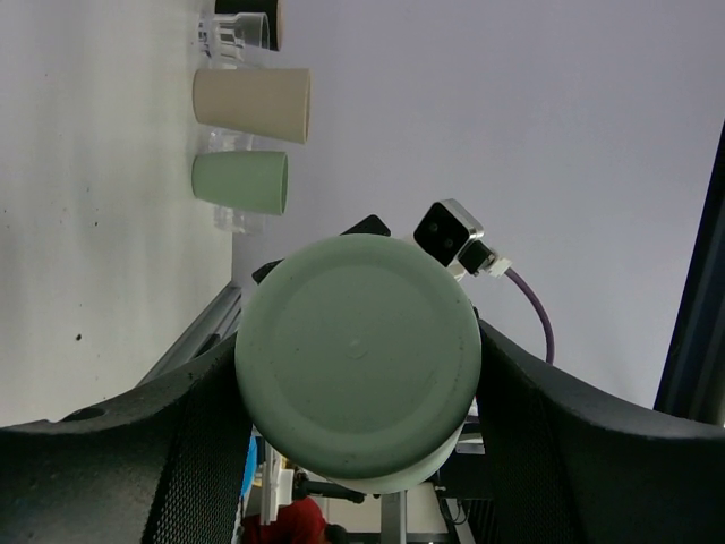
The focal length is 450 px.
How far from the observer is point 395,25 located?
2.529 ft

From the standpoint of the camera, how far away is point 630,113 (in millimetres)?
834

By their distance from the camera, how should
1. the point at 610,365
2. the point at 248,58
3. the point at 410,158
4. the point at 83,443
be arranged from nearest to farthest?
1. the point at 83,443
2. the point at 248,58
3. the point at 410,158
4. the point at 610,365

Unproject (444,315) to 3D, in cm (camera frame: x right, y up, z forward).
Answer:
(1.8, -1.0, 10.5)

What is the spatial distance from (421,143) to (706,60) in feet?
1.809

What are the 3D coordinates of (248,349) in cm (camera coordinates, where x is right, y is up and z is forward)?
(-2.9, -1.8, 10.6)

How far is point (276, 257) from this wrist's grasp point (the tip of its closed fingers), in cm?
73.6

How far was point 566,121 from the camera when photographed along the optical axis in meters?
0.830

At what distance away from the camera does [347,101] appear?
797mm

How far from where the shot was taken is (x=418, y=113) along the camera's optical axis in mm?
811

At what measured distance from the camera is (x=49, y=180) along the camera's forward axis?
0.254 meters

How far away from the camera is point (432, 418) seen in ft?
0.315

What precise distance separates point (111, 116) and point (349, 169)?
21.05 inches

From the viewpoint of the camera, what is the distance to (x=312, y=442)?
9.6cm

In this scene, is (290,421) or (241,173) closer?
(290,421)

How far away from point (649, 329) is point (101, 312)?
1.028 meters

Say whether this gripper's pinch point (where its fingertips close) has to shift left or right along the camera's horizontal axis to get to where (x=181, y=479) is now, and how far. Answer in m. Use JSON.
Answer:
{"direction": "left", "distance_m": 0.033}

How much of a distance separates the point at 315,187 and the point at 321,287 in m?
0.746

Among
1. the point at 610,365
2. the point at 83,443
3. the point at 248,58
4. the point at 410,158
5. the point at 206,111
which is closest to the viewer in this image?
the point at 83,443

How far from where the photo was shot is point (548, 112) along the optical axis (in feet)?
2.705

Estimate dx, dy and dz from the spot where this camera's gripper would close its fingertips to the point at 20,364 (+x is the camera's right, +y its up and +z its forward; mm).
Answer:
(-189, -31, 92)

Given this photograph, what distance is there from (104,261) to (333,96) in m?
0.575

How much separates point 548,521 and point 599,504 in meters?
0.019

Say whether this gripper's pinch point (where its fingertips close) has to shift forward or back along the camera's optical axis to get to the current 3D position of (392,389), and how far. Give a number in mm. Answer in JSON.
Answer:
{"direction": "back", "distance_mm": 50}

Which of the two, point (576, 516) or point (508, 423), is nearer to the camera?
point (576, 516)

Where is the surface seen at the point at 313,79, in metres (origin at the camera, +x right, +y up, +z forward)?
(-0.099, 0.344, 0.783)
